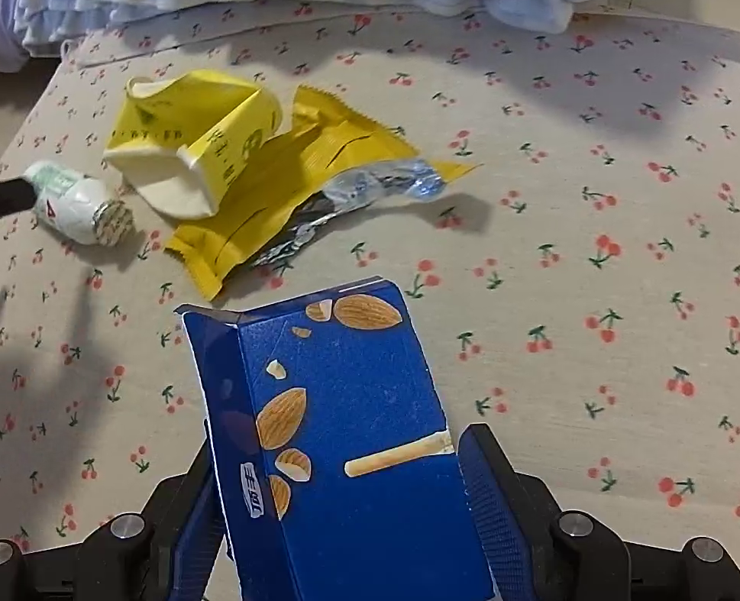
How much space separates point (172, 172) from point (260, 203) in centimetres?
7.8

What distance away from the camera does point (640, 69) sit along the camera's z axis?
23.6 centimetres

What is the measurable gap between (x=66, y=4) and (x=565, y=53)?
48.6 cm

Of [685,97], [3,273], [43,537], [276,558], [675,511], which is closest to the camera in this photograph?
[276,558]

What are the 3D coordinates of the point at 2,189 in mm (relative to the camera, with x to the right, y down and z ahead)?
(-177, -56, 172)

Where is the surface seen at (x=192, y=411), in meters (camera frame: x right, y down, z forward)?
(-0.080, 0.050, 0.198)

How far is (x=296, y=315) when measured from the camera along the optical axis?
0.386 ft

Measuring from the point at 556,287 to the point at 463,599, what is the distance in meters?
0.140

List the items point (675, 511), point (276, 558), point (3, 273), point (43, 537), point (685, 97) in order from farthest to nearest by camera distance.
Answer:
point (3, 273), point (685, 97), point (43, 537), point (675, 511), point (276, 558)

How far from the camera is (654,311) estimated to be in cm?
18.0

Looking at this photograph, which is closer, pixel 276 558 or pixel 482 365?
pixel 276 558

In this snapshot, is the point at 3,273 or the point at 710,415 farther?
the point at 3,273

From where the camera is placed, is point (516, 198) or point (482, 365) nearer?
point (482, 365)

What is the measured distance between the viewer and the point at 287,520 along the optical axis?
94 millimetres

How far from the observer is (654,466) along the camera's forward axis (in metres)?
0.155

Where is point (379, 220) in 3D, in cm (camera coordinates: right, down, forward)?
(0.5, -3.8, 22.2)

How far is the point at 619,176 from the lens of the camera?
0.209 meters

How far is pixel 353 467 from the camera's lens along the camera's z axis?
10.0 cm

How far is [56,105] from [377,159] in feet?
1.068

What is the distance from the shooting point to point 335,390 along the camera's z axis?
10.8 cm

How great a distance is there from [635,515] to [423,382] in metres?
0.119

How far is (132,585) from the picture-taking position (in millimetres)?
58

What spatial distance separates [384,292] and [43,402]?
0.214 meters
